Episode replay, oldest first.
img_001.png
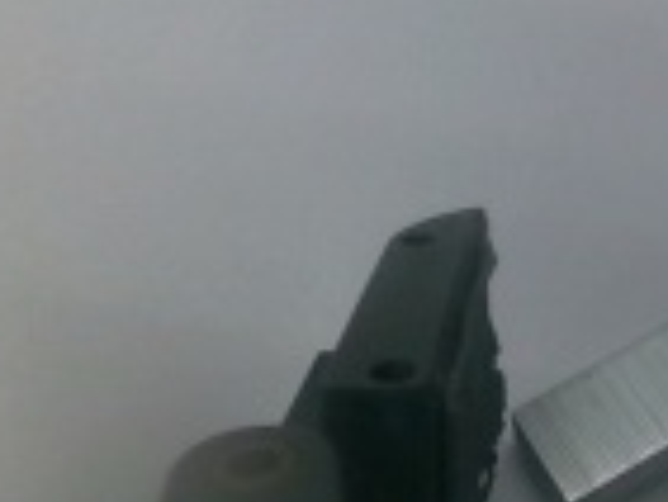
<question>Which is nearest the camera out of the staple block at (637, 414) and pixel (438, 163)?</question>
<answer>the staple block at (637, 414)</answer>
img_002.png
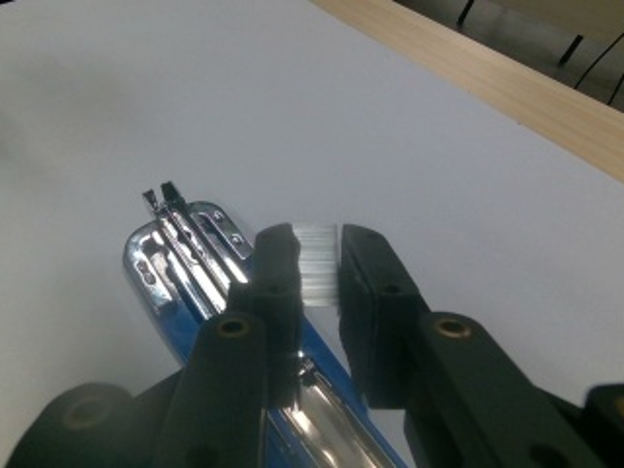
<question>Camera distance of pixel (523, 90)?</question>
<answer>35.0cm</answer>
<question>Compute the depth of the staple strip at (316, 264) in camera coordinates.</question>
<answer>9.4cm</answer>
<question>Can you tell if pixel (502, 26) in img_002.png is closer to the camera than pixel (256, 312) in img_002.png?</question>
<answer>nope</answer>
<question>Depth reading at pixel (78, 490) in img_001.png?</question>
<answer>12.3cm</answer>
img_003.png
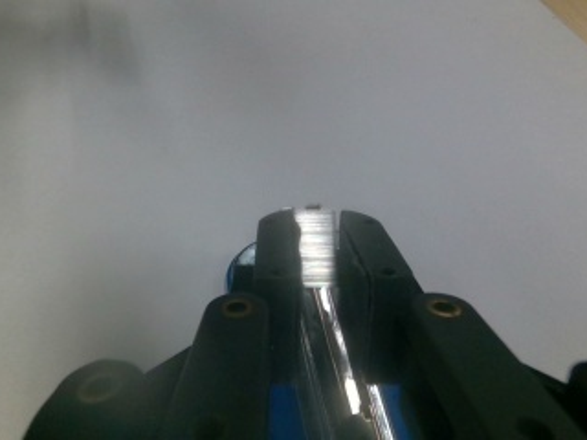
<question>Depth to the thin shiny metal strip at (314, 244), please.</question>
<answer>9.7cm</answer>
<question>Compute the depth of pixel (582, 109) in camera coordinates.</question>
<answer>22.8cm</answer>
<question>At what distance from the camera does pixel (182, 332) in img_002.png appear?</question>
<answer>17.6cm</answer>
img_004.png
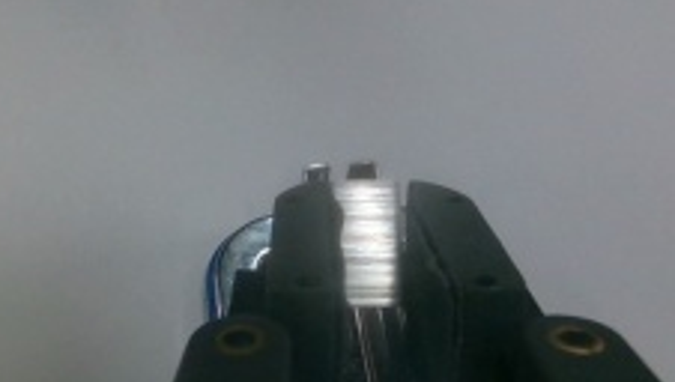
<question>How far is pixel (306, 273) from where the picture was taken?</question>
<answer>8.2cm</answer>
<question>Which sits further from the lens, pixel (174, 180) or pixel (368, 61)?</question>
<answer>pixel (368, 61)</answer>
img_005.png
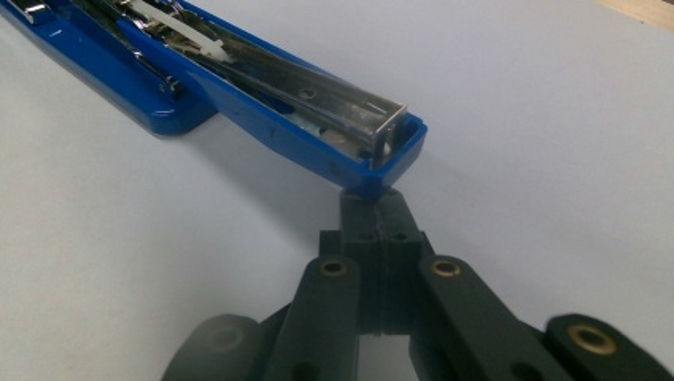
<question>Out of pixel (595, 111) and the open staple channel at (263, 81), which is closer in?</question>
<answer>the open staple channel at (263, 81)</answer>
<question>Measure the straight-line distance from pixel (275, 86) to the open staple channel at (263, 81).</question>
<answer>0.6cm</answer>
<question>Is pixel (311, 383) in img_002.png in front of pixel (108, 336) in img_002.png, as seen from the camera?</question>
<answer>yep</answer>
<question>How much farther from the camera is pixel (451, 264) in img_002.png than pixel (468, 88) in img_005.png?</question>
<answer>5.3cm</answer>
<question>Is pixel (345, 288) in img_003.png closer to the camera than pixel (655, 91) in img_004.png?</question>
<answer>yep</answer>
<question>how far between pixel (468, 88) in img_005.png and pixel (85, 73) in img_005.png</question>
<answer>17.0cm</answer>
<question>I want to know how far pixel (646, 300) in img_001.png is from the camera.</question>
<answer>12.0cm</answer>
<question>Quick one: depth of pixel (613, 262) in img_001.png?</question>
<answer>12.4cm</answer>
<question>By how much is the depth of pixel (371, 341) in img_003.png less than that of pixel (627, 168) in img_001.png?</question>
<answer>5.5cm</answer>
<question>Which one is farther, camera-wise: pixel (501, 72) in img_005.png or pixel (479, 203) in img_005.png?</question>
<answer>pixel (501, 72) in img_005.png</answer>
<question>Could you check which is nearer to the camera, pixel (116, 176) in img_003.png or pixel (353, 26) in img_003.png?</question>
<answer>pixel (116, 176) in img_003.png</answer>
